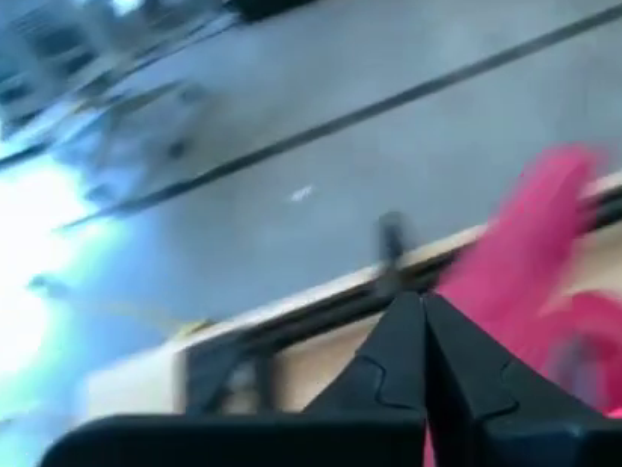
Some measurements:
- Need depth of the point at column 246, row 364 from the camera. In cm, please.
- The point at column 246, row 364 sits about 39.3 centimetres away.
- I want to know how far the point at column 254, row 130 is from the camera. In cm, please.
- 201.5 centimetres, roughly.
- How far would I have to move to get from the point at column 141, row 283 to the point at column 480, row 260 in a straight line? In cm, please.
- approx 169.3 centimetres
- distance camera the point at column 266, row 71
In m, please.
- That's 2.245 metres.
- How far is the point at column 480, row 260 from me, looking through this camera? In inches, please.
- About 7.5 inches from the camera.
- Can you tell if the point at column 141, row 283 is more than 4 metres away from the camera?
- no
